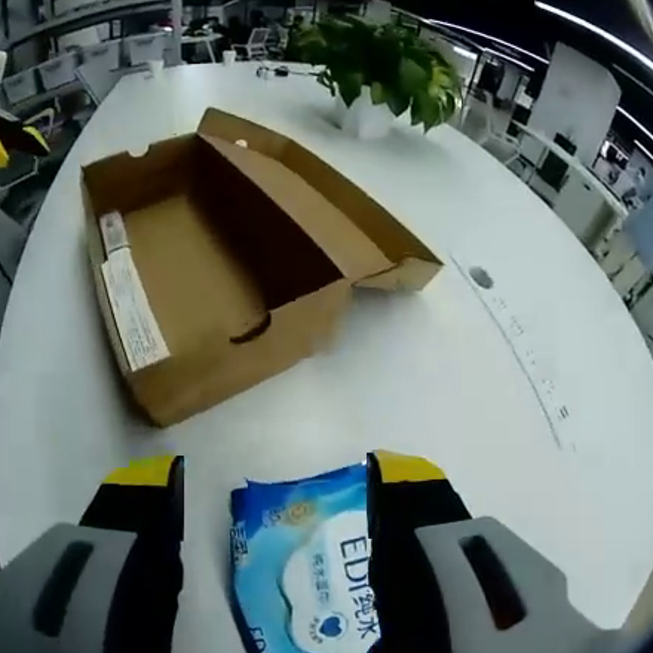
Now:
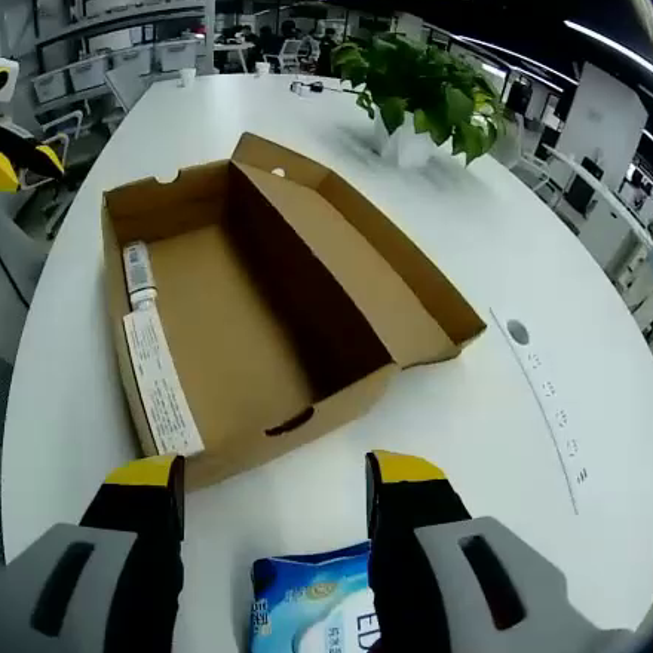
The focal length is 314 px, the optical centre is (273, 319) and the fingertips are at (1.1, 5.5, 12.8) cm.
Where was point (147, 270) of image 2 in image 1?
[122, 233]
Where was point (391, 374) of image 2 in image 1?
[349, 301]
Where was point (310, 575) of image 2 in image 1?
[286, 494]
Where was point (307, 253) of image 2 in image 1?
[269, 202]
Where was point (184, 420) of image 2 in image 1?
[155, 340]
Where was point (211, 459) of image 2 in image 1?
[180, 378]
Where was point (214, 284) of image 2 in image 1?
[183, 241]
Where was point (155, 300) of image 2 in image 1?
[129, 255]
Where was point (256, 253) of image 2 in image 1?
[221, 213]
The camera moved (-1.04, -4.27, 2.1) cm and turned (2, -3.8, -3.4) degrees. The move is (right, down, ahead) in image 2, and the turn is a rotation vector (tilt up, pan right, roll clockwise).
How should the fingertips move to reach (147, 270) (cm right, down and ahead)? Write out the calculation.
Same point in image 1: (122, 233)
Lens distortion: too large to triangulate
Depth ≈ 29.2 cm
Right of the camera ≈ -12.5 cm
Down from the camera ≈ -4.9 cm
From the fingertips = (right, down, depth) - fingertips = (-12.5, -4.9, 29.2) - (1.1, 5.5, 12.8) = (-13.6, -10.4, 16.4) cm
Would the fingertips close on that exact spot? no
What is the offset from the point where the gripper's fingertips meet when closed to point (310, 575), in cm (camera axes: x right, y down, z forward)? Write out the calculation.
Same point in image 1: (286, 494)
Lens distortion: too large to triangulate
Depth ≈ 13.4 cm
Right of the camera ≈ 2.2 cm
Down from the camera ≈ 14.6 cm
From the fingertips = (right, down, depth) - fingertips = (2.2, 14.6, 13.4) - (1.1, 5.5, 12.8) = (1.1, 9.1, 0.6) cm
Would the fingertips close on that exact spot? no
